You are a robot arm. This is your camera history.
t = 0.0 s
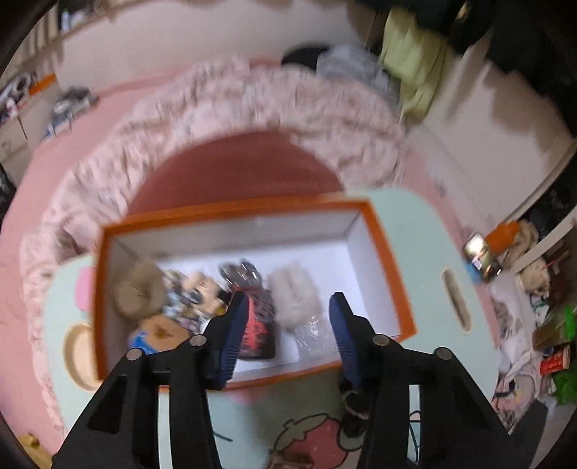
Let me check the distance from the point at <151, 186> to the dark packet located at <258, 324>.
Around 9.0in, point to point.

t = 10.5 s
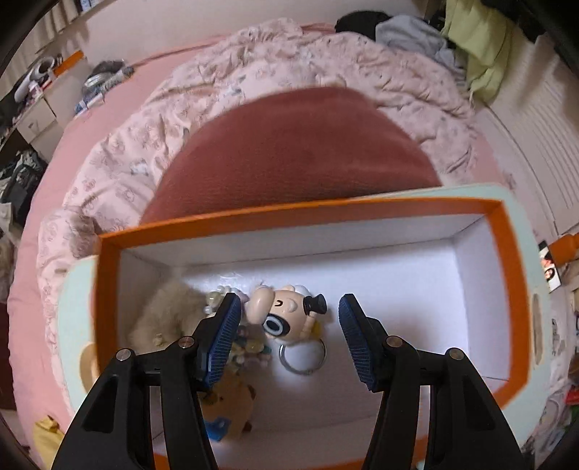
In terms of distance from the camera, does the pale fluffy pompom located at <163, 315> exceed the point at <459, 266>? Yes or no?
no

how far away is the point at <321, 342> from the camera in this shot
I'd say 5.2in.

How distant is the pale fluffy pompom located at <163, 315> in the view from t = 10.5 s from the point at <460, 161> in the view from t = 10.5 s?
Somewhere around 27.1in.

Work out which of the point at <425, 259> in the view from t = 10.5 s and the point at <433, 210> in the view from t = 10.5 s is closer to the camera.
Should be the point at <433, 210> in the view from t = 10.5 s.

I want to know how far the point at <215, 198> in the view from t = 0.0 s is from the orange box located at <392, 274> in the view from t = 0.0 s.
~8.0in

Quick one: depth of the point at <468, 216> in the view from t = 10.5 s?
Approximately 4.2in.

